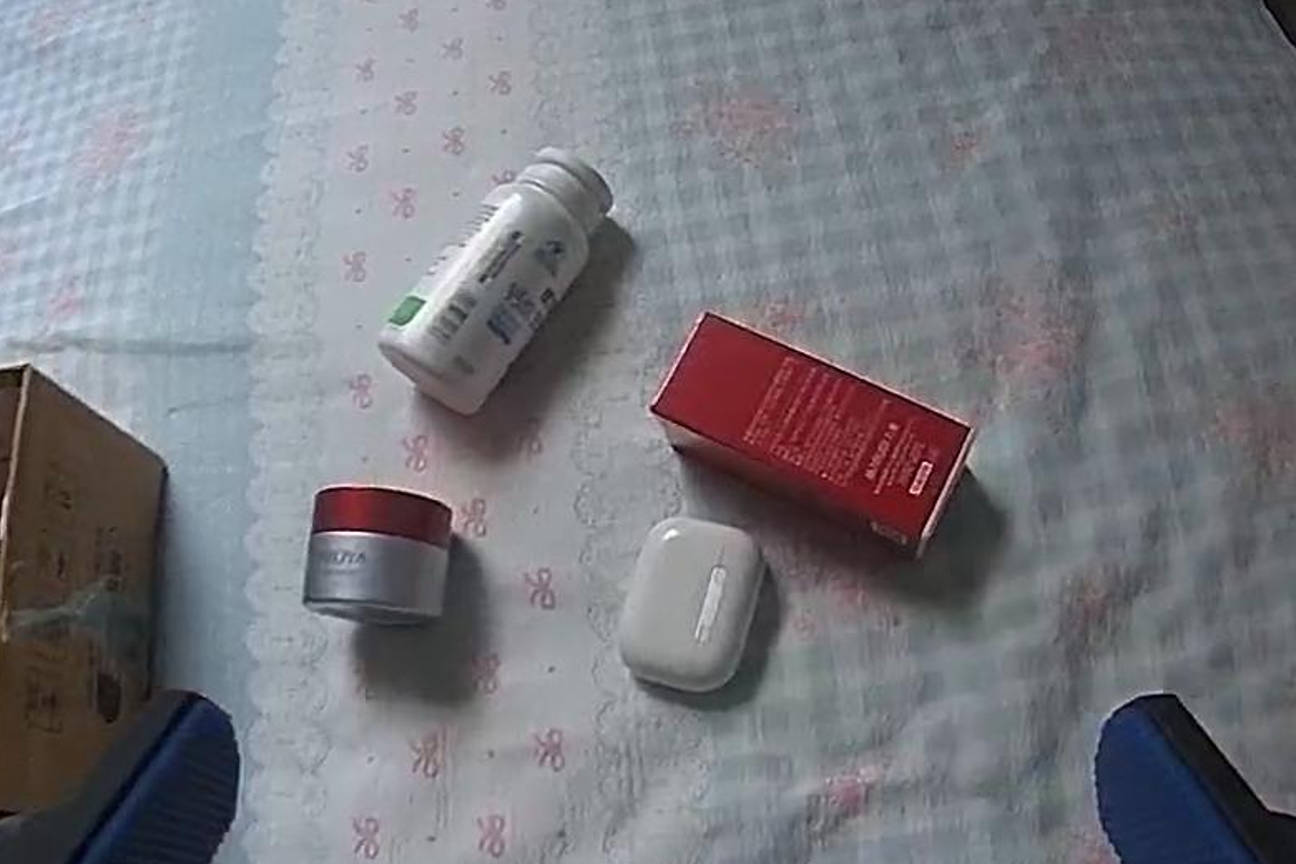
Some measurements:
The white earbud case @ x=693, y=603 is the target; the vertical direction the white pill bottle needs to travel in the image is down.
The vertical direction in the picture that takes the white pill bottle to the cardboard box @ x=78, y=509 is down.
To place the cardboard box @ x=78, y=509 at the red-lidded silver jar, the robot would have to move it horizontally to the right in the image.
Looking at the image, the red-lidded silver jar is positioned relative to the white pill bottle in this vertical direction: down.
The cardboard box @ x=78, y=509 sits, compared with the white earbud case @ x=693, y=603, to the left in the photo.
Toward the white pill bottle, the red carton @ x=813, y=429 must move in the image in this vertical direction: up.
